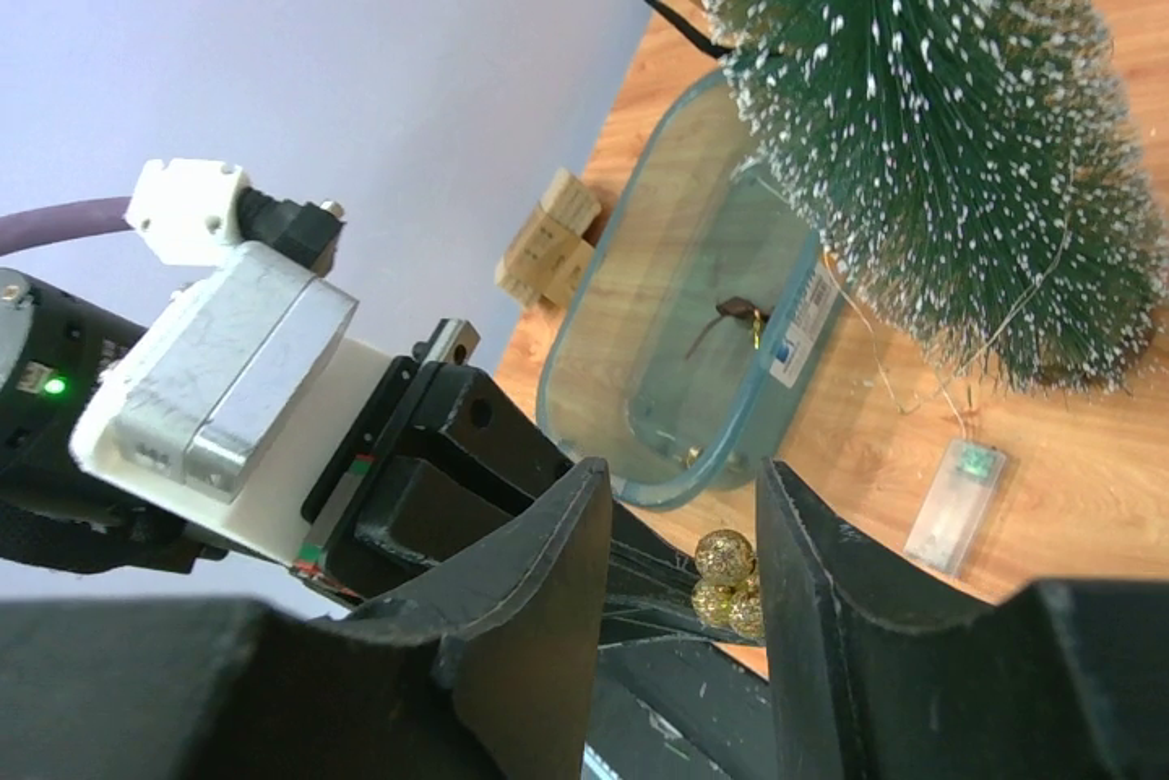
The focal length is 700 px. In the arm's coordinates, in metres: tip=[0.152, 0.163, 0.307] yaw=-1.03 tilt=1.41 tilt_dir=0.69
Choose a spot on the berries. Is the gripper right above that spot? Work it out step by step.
Berries: at (726, 577)
Going straight down, the gripper lands at: (1072, 627)
Error right in the image ≈ -0.023 m
Error up in the image ≈ -0.011 m, ignoring height (the point only appears above the landing spot because of the viewpoint)
Image right, in the arm's axes = (cos(yaw), sin(yaw)) = (cos(-1.03), sin(-1.03)) = (0.515, -0.857)
Image up, in the arm's axes = (-sin(yaw), cos(yaw)) = (0.857, 0.515)
Move = error right · image right + error up · image up = -0.023 · (0.515, -0.857) + (-0.011) · (0.857, 0.515) = (-0.021, 0.014) m
New position = tip + move = (0.152, 0.163) + (-0.021, 0.014) = (0.131, 0.177) m
Distance to move = √((-0.021)² + 0.014²) = 0.025 m
Lined up (within 0.02 m)? 0.025 ≥ 0.02, so no
